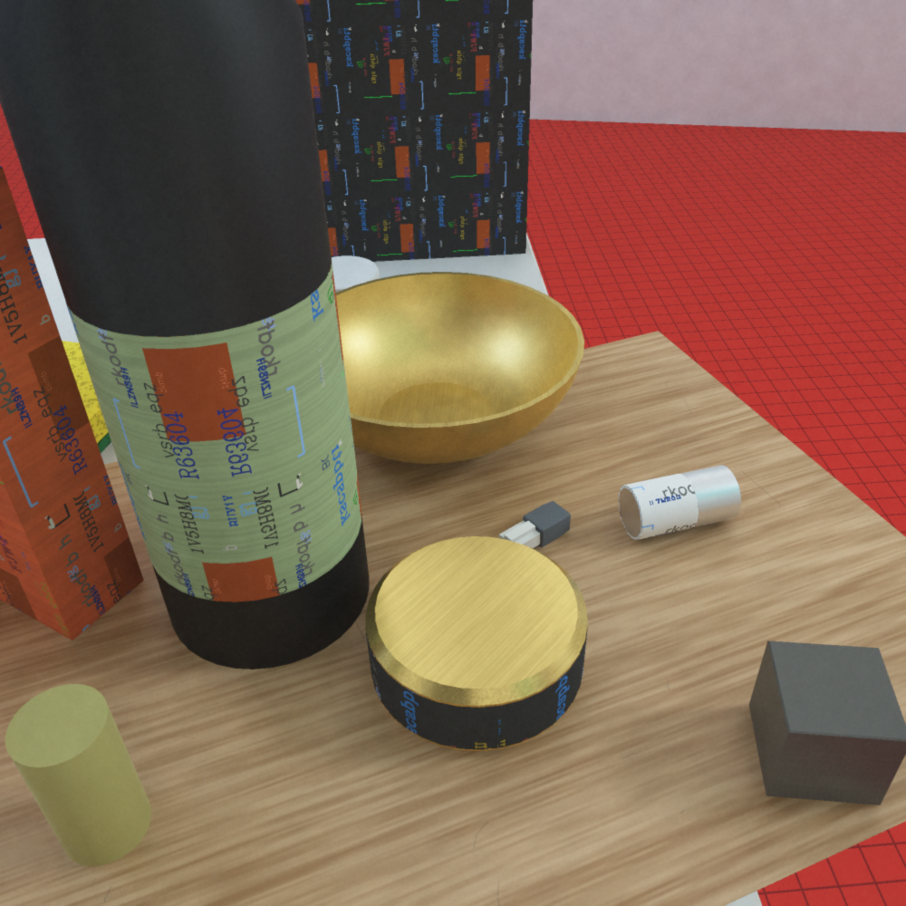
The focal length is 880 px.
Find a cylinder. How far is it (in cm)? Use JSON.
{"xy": [80, 773], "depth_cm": 26.5}
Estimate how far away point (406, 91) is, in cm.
58.2
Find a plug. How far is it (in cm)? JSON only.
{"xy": [540, 526], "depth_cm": 40.2}
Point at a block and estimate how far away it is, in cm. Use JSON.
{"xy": [826, 723], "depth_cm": 28.5}
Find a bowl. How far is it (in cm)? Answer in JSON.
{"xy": [452, 363], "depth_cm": 52.3}
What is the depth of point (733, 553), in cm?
40.2
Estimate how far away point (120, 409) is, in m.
0.287
